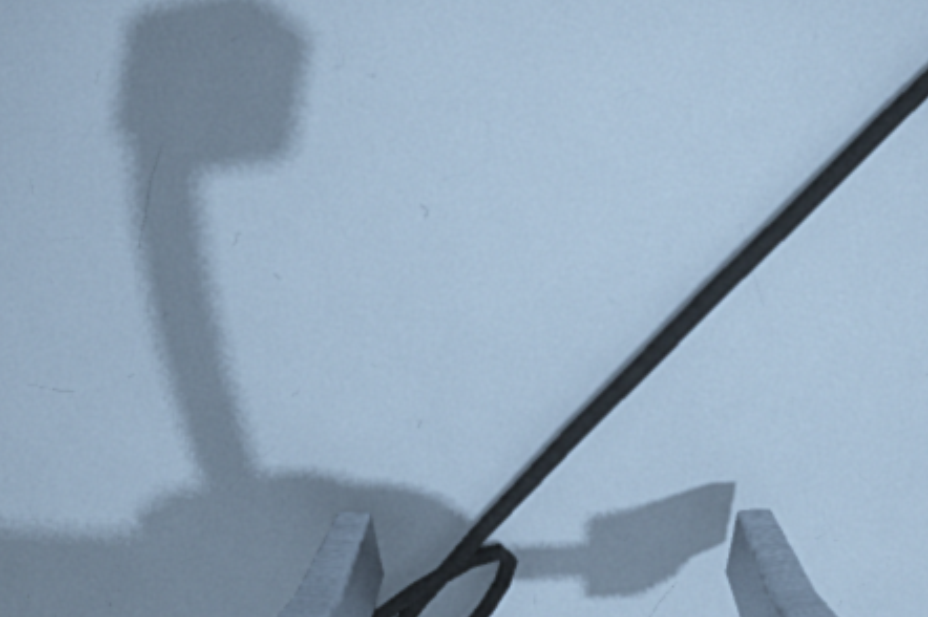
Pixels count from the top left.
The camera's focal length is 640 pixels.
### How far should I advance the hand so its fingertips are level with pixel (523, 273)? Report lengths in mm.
The along-axis distance from the fingertips to pixel (523, 273) works out to 11 mm.

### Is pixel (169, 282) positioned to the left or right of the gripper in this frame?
Relative to the end effector, pixel (169, 282) falls on the left.

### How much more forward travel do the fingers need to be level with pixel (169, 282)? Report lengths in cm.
Only counting the approach direction, pixel (169, 282) is forward of the fingertip plane by 0.6 cm.

